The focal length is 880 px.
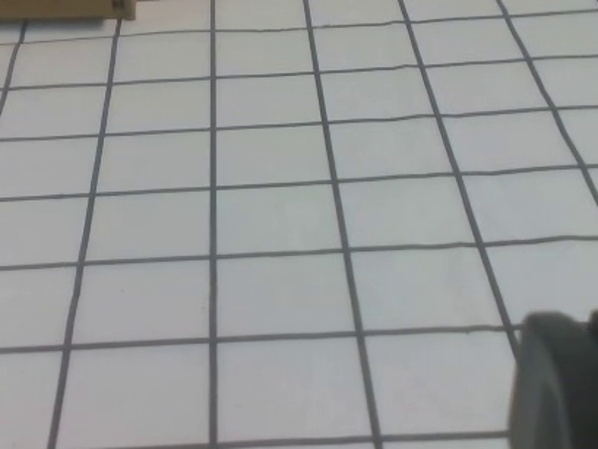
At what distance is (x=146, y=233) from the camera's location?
12.56 inches

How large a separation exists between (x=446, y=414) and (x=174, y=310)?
3.66 inches

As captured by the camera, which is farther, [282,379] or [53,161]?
[53,161]

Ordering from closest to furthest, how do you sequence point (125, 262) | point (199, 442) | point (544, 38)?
1. point (199, 442)
2. point (125, 262)
3. point (544, 38)

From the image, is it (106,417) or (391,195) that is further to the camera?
(391,195)

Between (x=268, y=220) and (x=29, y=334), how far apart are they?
0.095 meters

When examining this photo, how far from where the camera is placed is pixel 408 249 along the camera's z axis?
31.4 cm

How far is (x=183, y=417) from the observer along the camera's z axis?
26.1 cm

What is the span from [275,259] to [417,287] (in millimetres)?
50

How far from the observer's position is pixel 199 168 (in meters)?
0.346

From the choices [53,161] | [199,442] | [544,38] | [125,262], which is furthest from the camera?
[544,38]

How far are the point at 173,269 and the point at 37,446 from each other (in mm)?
79

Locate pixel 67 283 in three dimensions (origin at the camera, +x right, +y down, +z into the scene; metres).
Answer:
(-0.080, 0.020, 0.301)

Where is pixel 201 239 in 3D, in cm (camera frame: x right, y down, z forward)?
(-3.5, 0.5, 31.7)

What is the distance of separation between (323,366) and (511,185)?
0.374 ft

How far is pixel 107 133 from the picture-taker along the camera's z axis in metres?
0.364

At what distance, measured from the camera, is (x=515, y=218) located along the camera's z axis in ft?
1.072

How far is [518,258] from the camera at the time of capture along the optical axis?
31.2 cm

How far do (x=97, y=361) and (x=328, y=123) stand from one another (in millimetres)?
148

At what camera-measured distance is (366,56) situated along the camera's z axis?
1.339 feet

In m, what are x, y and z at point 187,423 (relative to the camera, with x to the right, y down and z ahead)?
(-0.033, 0.059, 0.259)

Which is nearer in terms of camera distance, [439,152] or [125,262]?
[125,262]

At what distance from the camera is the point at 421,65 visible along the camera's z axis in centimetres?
40.2
